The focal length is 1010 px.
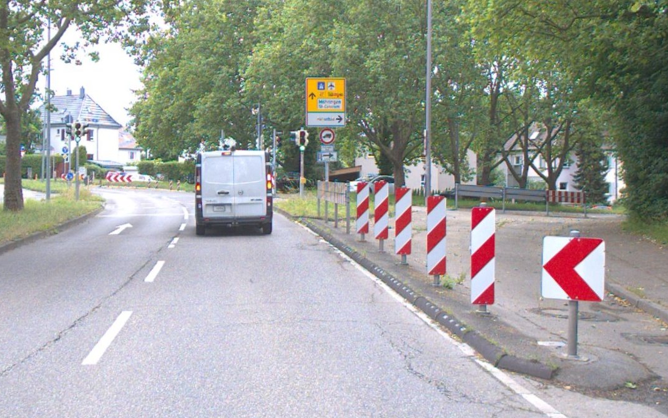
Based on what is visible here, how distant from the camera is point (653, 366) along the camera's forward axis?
8948 millimetres

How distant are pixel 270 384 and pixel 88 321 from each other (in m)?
3.67

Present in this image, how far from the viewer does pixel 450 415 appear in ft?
21.9

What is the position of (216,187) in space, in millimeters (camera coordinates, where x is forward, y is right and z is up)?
(23210, -2700, 474)

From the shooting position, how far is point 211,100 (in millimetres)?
71324

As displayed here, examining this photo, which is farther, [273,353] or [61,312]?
[61,312]

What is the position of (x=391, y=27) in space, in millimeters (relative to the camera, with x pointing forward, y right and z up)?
(52909, 2958, 9033)

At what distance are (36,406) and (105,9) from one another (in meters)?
28.0

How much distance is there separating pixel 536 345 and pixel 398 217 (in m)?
6.95

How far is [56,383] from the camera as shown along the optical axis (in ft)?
24.4

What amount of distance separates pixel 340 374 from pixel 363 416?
1.26m

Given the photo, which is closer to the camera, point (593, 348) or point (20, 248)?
point (593, 348)

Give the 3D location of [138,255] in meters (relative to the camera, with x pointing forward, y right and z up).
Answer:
(18.82, -3.65, -0.83)

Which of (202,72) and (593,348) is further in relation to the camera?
(202,72)

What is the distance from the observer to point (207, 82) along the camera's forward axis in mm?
73552

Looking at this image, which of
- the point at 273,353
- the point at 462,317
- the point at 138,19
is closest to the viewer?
the point at 273,353

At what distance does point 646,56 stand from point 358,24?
1258 inches

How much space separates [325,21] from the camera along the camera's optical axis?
191ft

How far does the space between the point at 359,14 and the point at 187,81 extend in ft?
91.5

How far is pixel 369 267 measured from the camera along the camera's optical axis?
1593 centimetres

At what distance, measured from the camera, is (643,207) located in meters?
25.8

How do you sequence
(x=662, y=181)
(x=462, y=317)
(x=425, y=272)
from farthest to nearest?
(x=662, y=181) > (x=425, y=272) > (x=462, y=317)

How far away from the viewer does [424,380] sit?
7.75 metres
